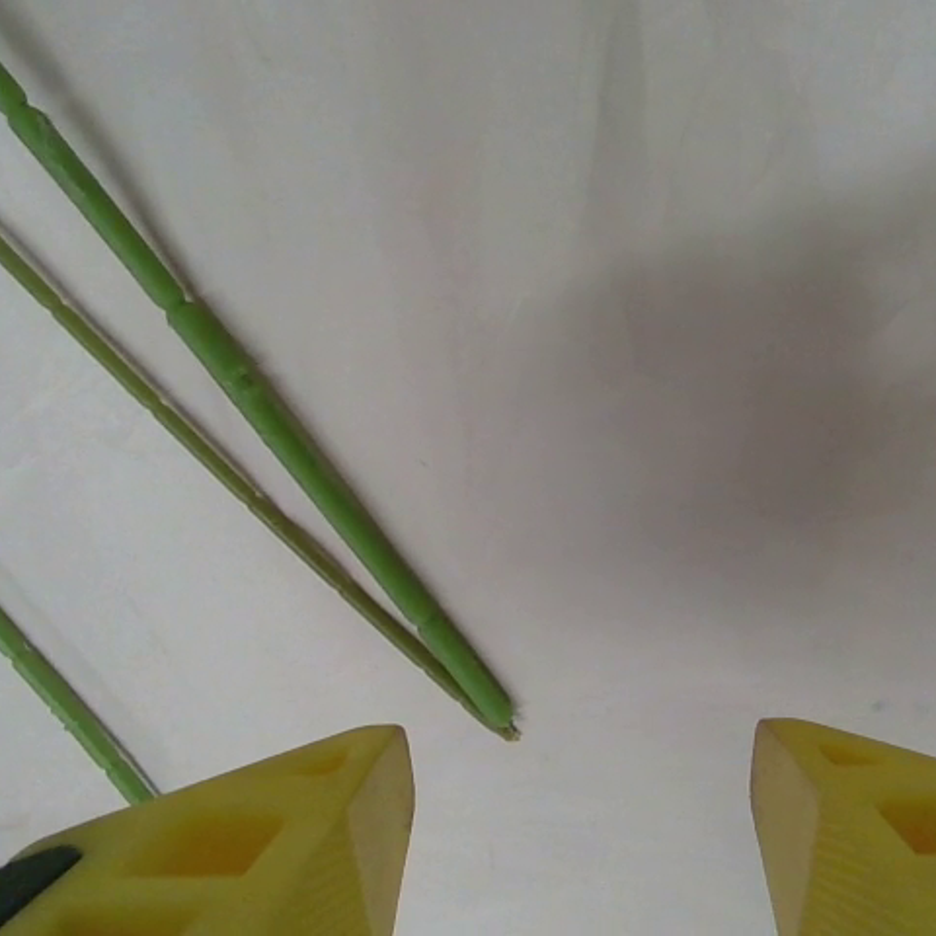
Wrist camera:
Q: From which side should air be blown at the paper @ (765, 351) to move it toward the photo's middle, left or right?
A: right
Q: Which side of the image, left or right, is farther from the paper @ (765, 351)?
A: left
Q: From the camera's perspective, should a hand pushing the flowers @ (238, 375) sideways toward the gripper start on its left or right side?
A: left
